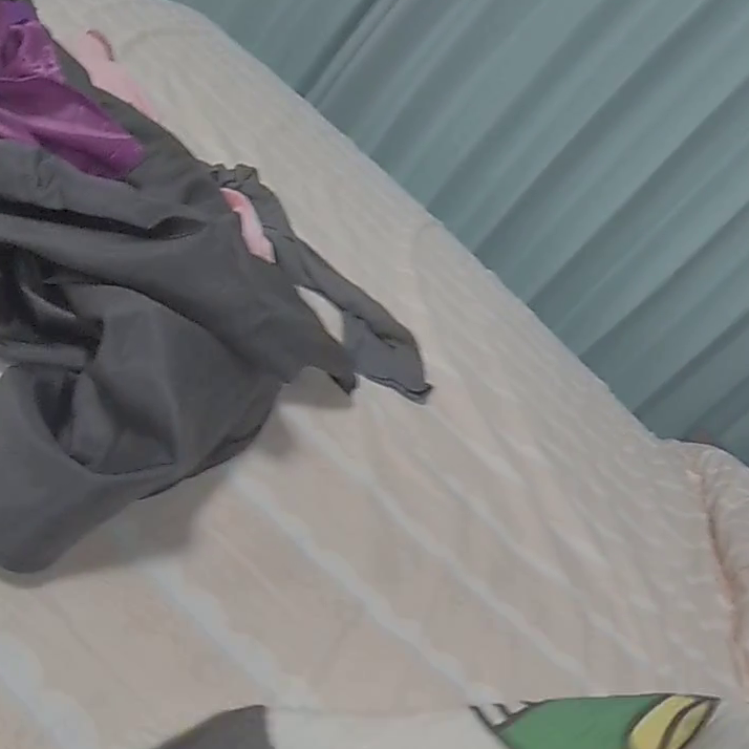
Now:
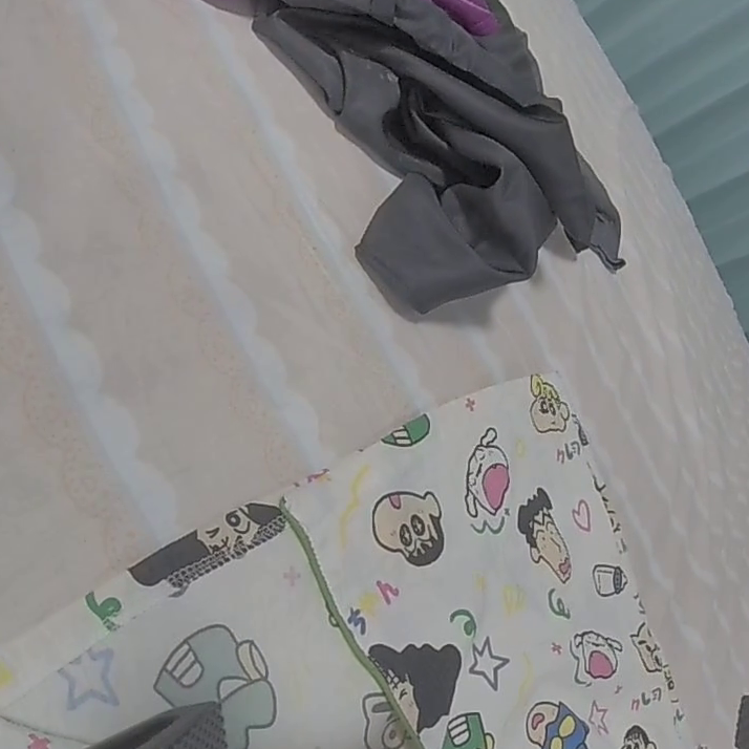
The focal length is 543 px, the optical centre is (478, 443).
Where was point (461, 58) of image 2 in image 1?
[52, 195]
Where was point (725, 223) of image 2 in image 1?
[579, 306]
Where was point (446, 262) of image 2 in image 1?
[32, 487]
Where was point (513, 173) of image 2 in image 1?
[135, 322]
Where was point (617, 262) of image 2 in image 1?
[422, 389]
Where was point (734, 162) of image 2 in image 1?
[564, 244]
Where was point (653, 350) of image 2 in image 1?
[504, 479]
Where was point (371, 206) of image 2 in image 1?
out of view
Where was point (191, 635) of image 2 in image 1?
out of view
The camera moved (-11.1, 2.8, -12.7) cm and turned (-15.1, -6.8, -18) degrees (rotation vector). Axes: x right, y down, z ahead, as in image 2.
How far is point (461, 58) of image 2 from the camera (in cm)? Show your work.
Match in image 1: (52, 195)
Lens distortion: too large to triangulate
Estimated depth ≈ 30.1 cm
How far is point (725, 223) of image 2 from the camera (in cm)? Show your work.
Match in image 1: (579, 306)
Lens distortion: too large to triangulate
Estimated depth ≈ 132.6 cm
